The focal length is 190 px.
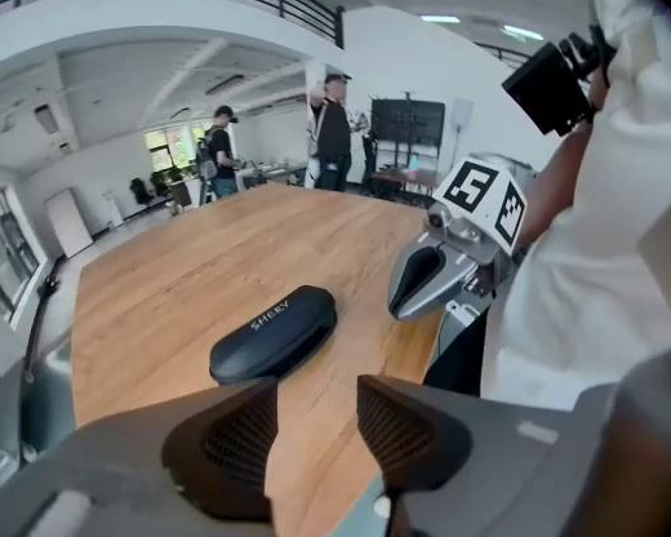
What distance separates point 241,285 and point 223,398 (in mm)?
304

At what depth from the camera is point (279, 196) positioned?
0.794m

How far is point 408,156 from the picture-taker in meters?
3.017

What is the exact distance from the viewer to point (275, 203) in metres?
0.726

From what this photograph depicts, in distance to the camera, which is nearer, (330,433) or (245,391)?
(245,391)

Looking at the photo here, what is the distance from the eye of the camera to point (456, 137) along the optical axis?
2670 mm

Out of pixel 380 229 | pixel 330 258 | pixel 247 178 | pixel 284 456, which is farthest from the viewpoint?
pixel 247 178

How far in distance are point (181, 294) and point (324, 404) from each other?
322mm

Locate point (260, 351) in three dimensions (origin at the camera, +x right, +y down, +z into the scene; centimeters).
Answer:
(-7.8, 8.7, 18.4)

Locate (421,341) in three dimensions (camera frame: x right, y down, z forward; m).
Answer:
(0.120, 0.099, 0.253)

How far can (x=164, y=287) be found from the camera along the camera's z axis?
317mm

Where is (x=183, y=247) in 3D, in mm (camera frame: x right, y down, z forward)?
(-418, -65, 450)

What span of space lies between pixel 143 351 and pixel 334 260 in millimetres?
380

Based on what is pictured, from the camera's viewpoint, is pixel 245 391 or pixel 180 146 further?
pixel 180 146

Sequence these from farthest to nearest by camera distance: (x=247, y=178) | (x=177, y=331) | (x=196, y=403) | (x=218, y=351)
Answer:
1. (x=247, y=178)
2. (x=177, y=331)
3. (x=218, y=351)
4. (x=196, y=403)

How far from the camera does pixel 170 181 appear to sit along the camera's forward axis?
3546 millimetres

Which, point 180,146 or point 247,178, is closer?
point 247,178

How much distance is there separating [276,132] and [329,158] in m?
3.353

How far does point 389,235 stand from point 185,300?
1.599 feet

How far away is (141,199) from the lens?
3.195 metres

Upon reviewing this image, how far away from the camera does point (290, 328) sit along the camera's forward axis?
0.692 feet

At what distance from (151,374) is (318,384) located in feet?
0.748

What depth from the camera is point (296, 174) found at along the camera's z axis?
3059mm
